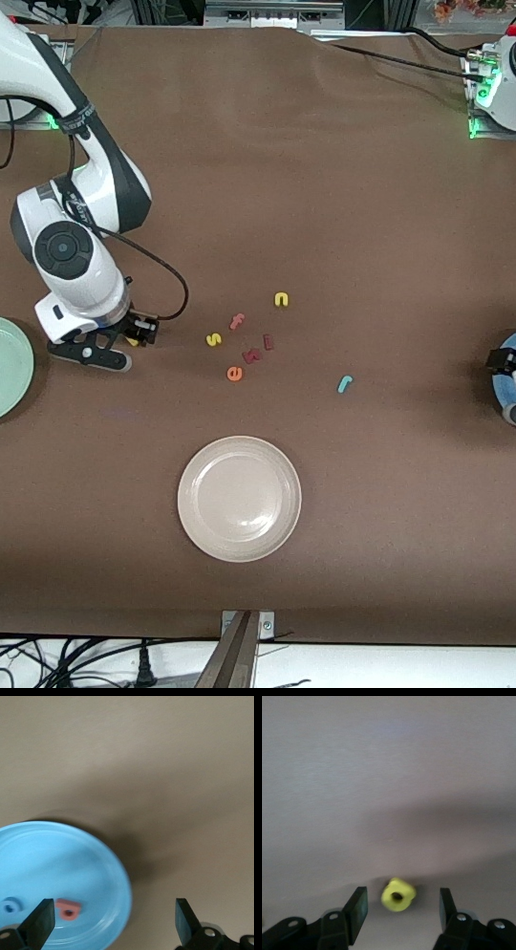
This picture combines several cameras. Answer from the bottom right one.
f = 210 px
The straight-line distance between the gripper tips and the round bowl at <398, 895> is 1.7 cm.
